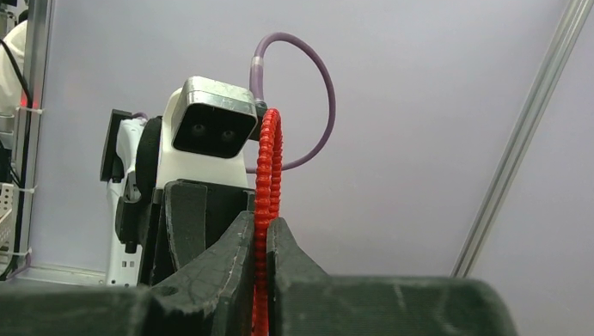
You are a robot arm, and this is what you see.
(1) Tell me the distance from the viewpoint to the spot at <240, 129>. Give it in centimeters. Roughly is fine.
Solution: 22
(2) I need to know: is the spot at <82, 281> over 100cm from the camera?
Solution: nope
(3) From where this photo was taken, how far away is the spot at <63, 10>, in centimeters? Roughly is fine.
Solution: 64
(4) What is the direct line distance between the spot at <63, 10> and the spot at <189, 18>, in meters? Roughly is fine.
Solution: 0.22
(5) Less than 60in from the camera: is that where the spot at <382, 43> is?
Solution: yep
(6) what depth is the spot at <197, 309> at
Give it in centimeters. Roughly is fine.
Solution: 4
